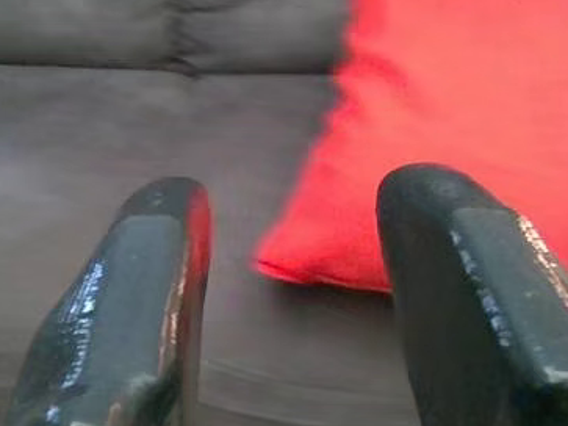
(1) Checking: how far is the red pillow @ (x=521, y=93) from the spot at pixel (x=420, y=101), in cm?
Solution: ~9.2 centimetres.
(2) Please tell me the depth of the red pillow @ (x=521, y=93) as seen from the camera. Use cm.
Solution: ~59.8 centimetres.
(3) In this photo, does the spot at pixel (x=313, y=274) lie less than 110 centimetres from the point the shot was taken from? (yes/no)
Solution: Yes.
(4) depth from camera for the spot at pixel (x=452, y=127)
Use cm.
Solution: ~56.1 centimetres.
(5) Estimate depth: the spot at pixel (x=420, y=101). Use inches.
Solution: ~23.3 inches.
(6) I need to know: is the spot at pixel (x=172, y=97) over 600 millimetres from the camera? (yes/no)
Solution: Yes.
